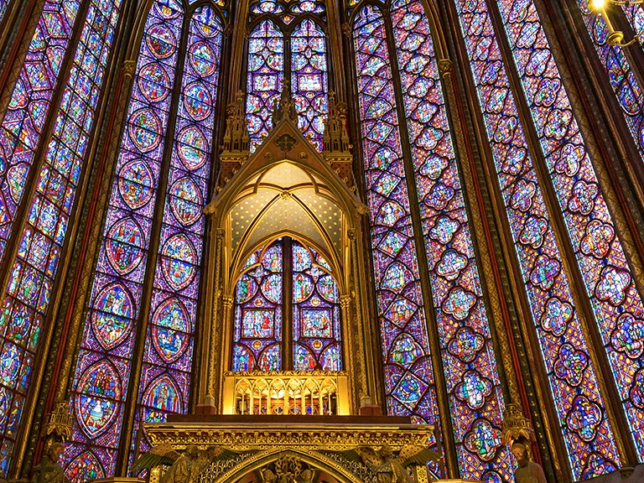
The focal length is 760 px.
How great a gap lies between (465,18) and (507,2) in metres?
1.28

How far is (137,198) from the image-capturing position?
13919mm

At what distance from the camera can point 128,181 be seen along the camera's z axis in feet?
45.6

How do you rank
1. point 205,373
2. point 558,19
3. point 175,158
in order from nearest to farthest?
1. point 205,373
2. point 558,19
3. point 175,158

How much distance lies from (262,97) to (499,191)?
5.77 m

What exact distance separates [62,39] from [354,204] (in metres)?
6.43

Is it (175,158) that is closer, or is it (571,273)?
(571,273)

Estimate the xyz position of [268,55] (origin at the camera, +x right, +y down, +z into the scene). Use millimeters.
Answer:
(-1213, -4215, 16893)

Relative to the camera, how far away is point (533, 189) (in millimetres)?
12491

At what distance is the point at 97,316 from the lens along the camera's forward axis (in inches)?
491

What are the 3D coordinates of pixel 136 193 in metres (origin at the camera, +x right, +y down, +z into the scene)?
(-3.46, -0.90, 13.93)

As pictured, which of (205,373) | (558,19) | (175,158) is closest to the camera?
(205,373)

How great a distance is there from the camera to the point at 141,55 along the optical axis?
1530cm

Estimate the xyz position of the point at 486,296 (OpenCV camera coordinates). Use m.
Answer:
(2.60, 0.85, 12.36)

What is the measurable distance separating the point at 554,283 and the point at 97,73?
29.5ft

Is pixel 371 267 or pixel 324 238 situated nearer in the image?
pixel 324 238

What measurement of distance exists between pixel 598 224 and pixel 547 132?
1.99m

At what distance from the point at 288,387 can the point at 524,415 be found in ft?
12.3

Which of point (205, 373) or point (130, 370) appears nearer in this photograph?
point (205, 373)

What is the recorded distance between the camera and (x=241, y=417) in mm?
8335

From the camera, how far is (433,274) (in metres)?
13.6

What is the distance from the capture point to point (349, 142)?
1209cm

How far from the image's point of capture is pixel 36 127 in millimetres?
12234
